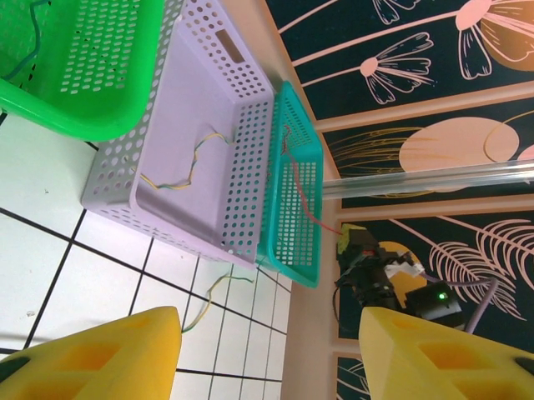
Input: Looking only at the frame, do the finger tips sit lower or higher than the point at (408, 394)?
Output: higher
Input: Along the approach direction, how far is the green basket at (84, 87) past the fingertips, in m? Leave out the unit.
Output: 0.240
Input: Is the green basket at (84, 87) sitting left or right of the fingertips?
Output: left
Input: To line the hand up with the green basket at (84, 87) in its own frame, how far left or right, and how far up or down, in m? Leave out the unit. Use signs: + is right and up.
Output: (-0.166, 0.033)
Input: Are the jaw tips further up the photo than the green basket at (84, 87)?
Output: no
